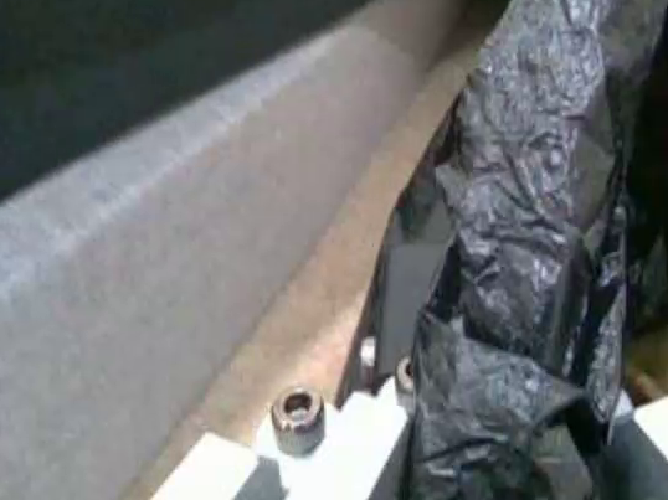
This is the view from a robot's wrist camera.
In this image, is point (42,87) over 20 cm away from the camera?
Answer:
yes
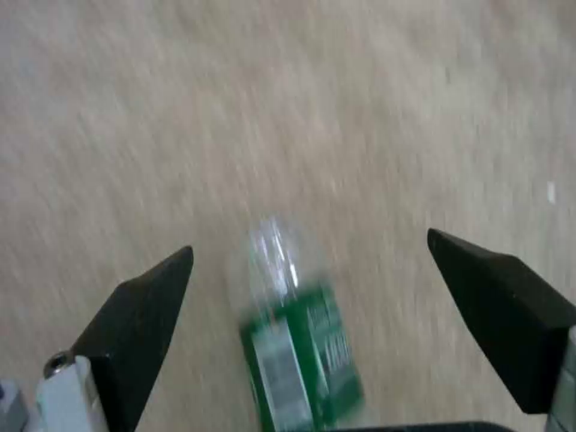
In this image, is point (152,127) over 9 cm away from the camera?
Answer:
yes
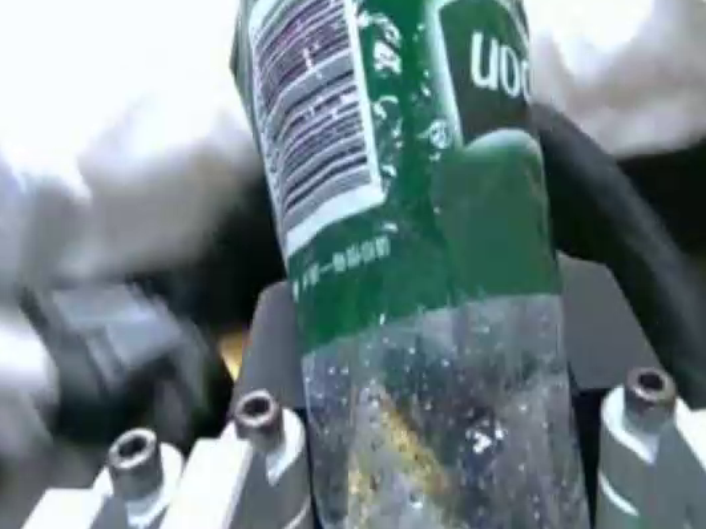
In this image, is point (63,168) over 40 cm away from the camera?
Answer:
yes
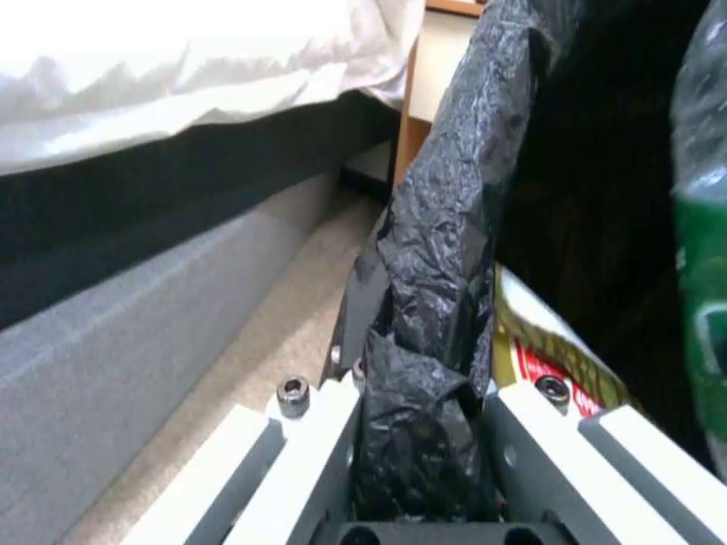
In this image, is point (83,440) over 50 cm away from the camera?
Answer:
no
